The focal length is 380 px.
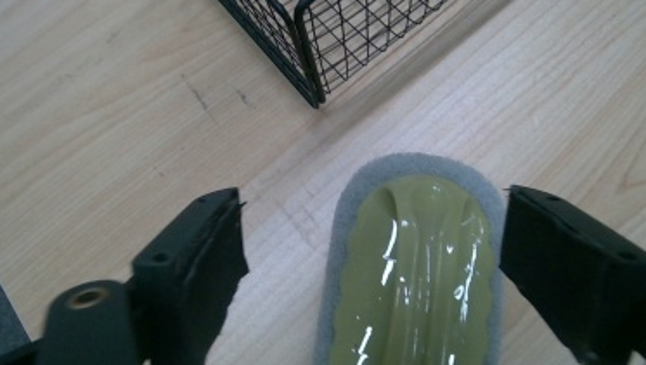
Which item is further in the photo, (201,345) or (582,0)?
(582,0)

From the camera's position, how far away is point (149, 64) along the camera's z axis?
0.767ft

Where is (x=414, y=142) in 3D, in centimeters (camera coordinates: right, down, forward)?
(4.9, -2.1, 20.1)

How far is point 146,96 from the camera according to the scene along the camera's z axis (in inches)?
8.99

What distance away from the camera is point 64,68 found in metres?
0.24

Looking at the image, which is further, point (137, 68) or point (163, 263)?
point (137, 68)

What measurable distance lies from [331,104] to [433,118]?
5.7cm

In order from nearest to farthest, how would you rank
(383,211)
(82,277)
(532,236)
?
(532,236) → (383,211) → (82,277)

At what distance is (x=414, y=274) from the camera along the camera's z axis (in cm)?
14.1

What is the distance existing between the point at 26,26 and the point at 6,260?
0.15 m

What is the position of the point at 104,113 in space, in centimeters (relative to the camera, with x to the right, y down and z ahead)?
(-13.1, -4.2, 23.0)

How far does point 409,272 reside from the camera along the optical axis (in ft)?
0.47

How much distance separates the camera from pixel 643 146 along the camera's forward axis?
0.602 feet

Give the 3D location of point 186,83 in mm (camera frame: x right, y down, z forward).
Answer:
(-81, -59, 227)

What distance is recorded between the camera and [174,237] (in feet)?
0.24

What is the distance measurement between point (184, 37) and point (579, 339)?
0.24 metres

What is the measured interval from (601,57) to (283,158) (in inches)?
7.18

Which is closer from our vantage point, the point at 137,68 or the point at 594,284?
the point at 594,284

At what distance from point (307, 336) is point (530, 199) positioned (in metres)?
0.13

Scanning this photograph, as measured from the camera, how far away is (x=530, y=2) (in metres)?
0.21

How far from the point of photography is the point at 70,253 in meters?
0.21

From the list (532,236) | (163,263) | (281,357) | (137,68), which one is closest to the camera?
(163,263)

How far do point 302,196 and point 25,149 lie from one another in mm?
174
